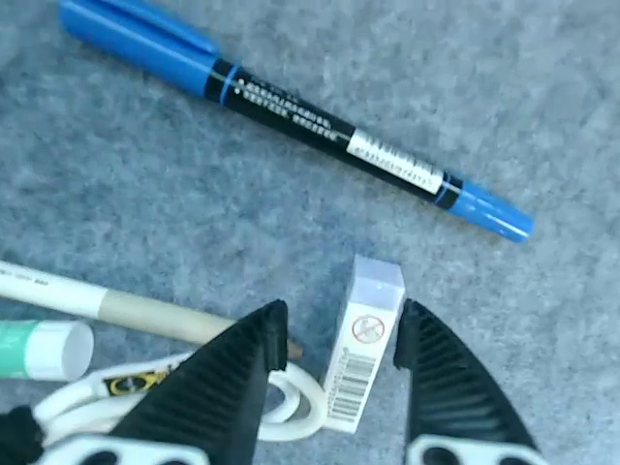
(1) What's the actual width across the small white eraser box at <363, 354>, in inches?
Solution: 0.6 inches
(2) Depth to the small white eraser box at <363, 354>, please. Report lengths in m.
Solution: 0.138 meters
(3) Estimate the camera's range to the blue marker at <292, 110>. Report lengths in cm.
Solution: 11.9 centimeters
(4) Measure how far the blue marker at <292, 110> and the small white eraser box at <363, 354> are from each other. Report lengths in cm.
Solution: 7.7 centimeters
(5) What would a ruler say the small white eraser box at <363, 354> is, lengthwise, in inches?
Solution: 2.4 inches
